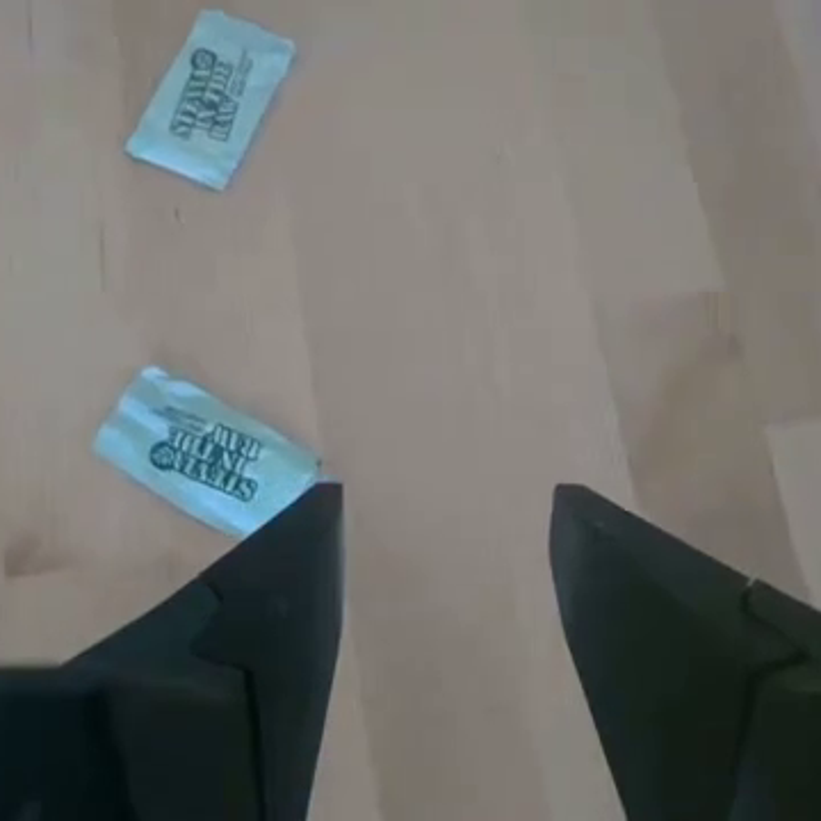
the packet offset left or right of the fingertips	2.3 inches to the left
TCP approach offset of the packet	4.2 inches
